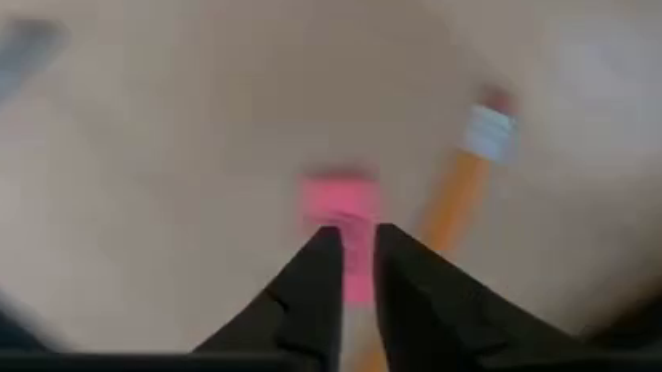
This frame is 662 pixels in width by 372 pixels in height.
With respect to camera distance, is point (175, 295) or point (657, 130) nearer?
point (657, 130)

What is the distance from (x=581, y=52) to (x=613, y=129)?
1.07 inches

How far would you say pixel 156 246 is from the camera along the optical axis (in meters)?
0.18

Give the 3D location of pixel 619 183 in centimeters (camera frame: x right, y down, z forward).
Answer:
(9.2, -0.1, 16.9)

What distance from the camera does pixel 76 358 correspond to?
0.04 m

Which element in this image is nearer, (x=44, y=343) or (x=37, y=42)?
(x=37, y=42)

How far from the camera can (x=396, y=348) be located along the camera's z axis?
8.9 cm

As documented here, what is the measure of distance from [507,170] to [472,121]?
0.02 metres

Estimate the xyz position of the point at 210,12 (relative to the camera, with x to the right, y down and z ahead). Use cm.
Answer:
(-3.6, -5.2, 14.9)

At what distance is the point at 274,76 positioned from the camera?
0.16 m

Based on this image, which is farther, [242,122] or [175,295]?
[175,295]

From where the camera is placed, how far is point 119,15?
15.0cm

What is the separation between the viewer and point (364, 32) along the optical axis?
0.15m

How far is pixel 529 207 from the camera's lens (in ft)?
0.57

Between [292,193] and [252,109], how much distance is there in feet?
0.10

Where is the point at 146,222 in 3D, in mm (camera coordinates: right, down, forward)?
(-65, 13, 180)

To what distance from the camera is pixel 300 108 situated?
0.16 metres

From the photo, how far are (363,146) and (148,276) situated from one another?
3.66 inches

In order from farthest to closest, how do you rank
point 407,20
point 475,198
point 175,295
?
point 175,295
point 475,198
point 407,20

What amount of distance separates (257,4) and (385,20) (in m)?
0.04

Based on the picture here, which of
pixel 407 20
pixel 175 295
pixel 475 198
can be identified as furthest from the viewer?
pixel 175 295

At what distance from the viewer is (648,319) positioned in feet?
0.61
